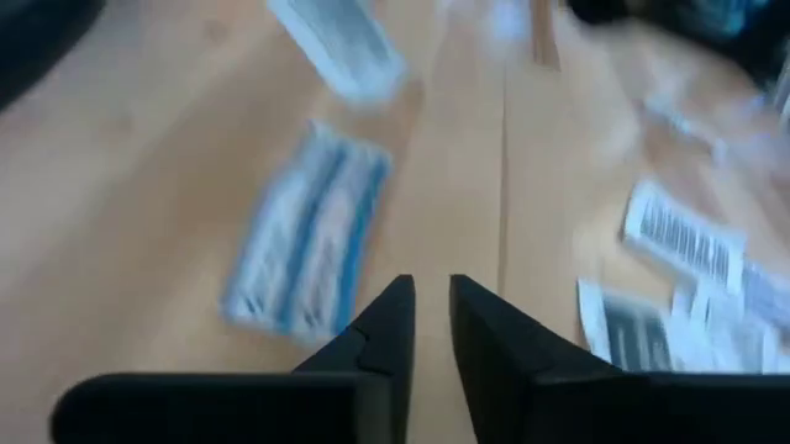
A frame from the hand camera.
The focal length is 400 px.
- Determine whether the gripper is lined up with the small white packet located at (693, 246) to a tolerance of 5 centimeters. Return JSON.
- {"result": false}
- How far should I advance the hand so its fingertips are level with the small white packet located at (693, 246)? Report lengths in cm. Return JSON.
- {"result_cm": 7.9}
